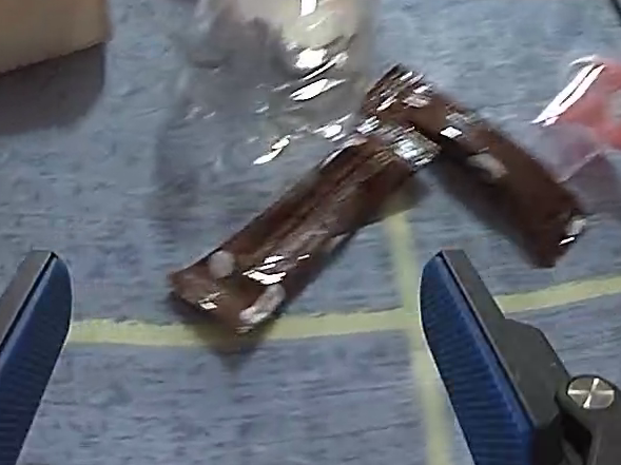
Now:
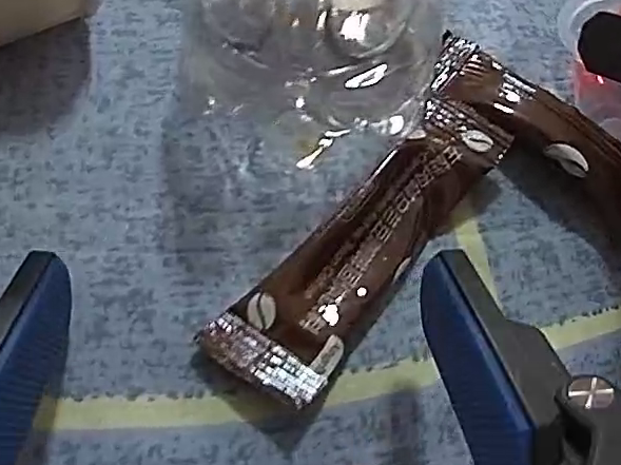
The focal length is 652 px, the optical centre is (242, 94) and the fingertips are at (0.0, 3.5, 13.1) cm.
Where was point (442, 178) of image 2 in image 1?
[375, 176]
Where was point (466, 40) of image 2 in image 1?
[414, 73]
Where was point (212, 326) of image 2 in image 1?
[183, 273]
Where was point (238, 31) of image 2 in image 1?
[218, 56]
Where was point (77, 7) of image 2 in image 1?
[96, 36]
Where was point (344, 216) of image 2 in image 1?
[290, 198]
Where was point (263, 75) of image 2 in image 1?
[236, 92]
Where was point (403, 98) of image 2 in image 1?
[343, 112]
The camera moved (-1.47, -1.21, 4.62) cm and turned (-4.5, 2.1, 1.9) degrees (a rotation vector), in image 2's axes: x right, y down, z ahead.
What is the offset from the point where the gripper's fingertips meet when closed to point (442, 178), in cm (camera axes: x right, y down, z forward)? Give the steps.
In image 1: (375, 176)
Lens distortion: small
Without the rotation = (375, 176) rotated by (4.5, -2.1, -1.9) degrees = (351, 120)
Parallax in x = 351 - 442 = -91 px
Pixels from centre = 351 - 242 = 109 px
Depth = (focal length · move right - pixels from centre · move ahead) / parallax = (652 · (-1.47) - 109 · 4.62) / (-91) = (-958.44 - 503.58) / (-91) = -1462.02 / (-91) = 16.1 cm
Right of the camera ≈ 5.1 cm
Down from the camera ≈ 2.1 cm
From the fingertips = (right, down, depth) - fingertips = (5.1, 2.1, 16.1) - (0.0, 3.5, 13.1) = (5.1, -1.4, 3.0) cm
Between the fingers? no
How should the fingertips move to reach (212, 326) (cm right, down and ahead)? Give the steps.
In image 1: (183, 273)
Lens distortion: small
Without the rotation = (183, 273) rotated by (4.5, -2.1, -1.9) degrees = (165, 222)
Parallax in y = 222 - 326 = -104 px
Pixels from centre = 222 - 94 = 128 px
Depth = (focal length · move down - pixels from centre · move ahead) / parallax = (652 · (-1.21) - 128 · 4.62) / (-104) = (-788.92 - 591.36) / (-104) = -1380.28 / (-104) = 13.3 cm
Right of the camera ≈ -0.6 cm
Down from the camera ≈ 4.9 cm
From the fingertips = (right, down, depth) - fingertips = (-0.6, 4.9, 13.3) - (0.0, 3.5, 13.1) = (-0.6, 1.4, 0.2) cm
Between the fingers? maybe
